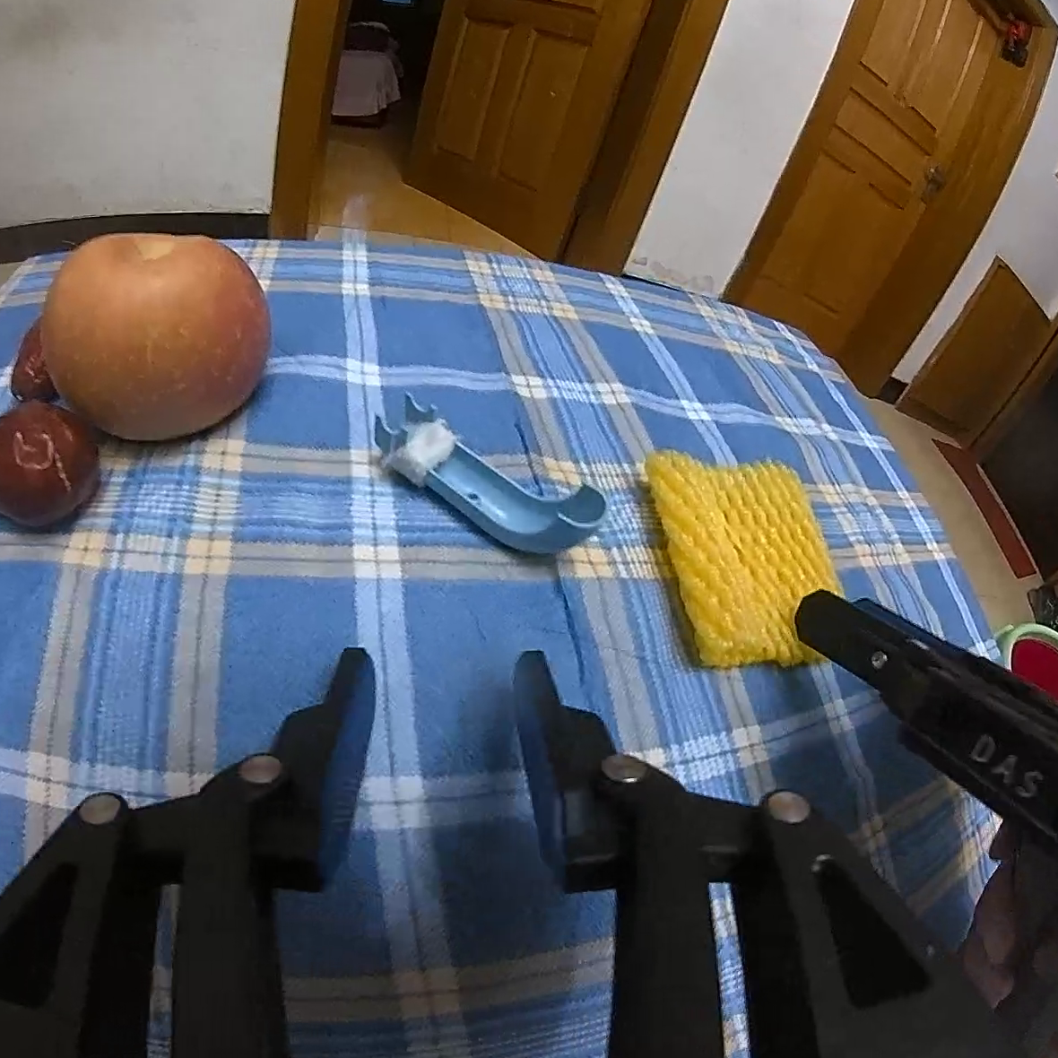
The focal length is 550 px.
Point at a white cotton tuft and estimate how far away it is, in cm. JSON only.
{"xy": [430, 443], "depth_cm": 16.5}
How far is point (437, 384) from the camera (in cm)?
20.6
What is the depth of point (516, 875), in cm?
10.8
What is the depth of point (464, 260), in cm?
28.0
